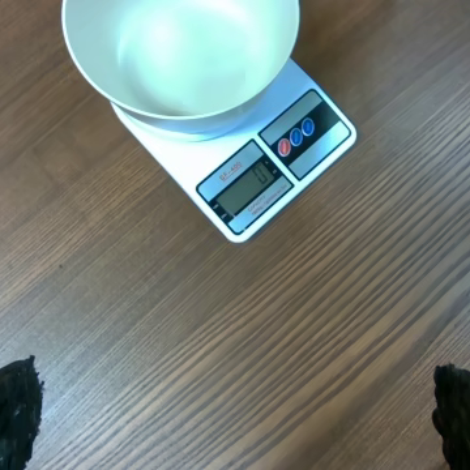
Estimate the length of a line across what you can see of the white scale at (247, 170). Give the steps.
Physical size: about 15.0 cm
Edge pixels: (177, 179), (300, 69)
Size in the image = sqrt((300 - 177)^2 + (179 - 69)^2) = 165 px
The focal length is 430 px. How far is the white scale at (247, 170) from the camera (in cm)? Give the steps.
Distance from the camera = focal length * physical size / size in the image = 430 * 15.0 / 165 = 39.1 cm
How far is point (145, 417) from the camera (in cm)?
35.1
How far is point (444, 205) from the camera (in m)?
0.390
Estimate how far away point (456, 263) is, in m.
0.382
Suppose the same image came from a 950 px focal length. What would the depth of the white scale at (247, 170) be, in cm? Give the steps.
Distance from the camera = focal length * physical size / size in the image = 950 * 15.0 / 165 = 86.4 cm
